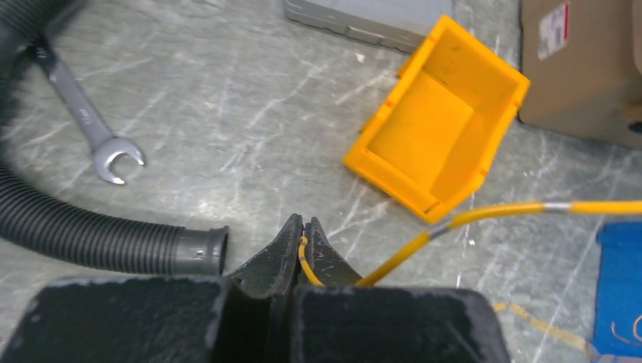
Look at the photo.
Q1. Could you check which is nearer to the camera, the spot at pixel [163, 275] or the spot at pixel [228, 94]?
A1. The spot at pixel [163, 275]

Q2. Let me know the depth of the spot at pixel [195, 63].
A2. About 35.2 centimeters

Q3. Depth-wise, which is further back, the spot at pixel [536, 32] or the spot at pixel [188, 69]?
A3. The spot at pixel [536, 32]

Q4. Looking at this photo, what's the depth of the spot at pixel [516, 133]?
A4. About 42.6 centimeters

